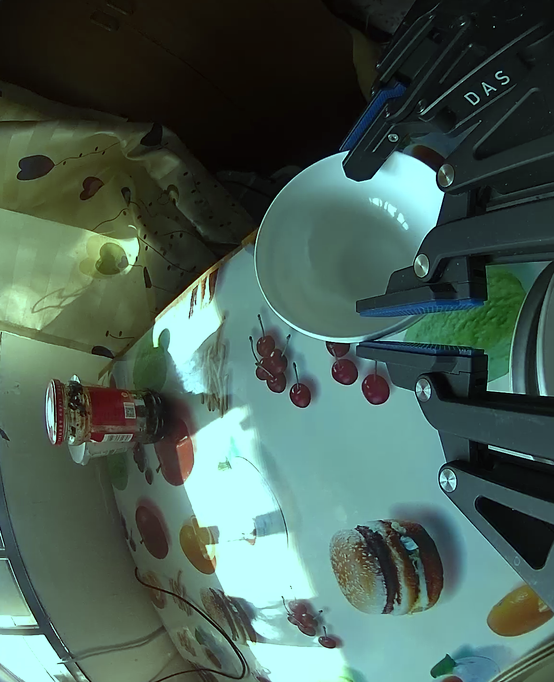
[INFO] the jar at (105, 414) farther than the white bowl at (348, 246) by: 0.083 metres
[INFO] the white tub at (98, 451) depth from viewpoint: 0.299 metres
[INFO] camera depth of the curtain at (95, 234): 0.339 metres
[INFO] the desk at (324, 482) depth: 0.193 metres
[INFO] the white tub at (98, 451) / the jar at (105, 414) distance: 0.099 metres
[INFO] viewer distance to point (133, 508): 0.348 metres
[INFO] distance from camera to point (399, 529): 0.154 metres
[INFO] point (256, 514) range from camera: 0.222 metres
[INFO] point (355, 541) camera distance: 0.169 metres
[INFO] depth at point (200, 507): 0.262 metres
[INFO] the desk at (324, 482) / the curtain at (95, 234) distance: 0.412 metres
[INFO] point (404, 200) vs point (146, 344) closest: point (404, 200)
